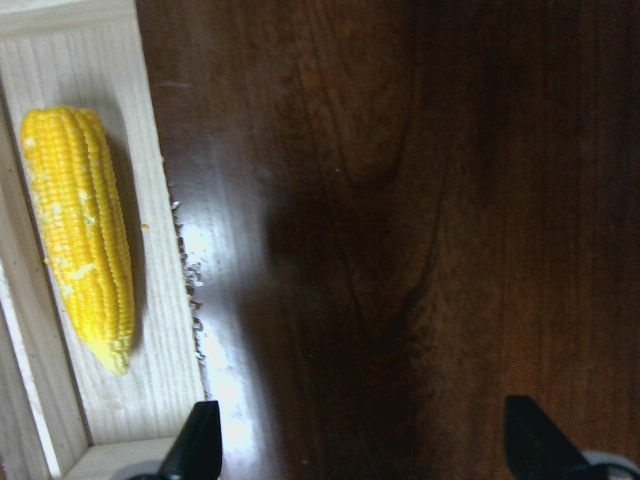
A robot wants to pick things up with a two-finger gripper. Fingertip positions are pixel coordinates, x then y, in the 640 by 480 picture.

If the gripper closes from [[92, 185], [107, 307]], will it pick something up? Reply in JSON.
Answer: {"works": false, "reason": "too_narrow"}

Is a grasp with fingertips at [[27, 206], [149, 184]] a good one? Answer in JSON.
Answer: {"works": true}

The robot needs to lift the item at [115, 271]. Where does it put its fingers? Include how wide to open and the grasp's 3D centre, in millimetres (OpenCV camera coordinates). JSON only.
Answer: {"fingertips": [[42, 261], [159, 235]], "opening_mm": 88, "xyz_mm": [-157, 5, 328]}

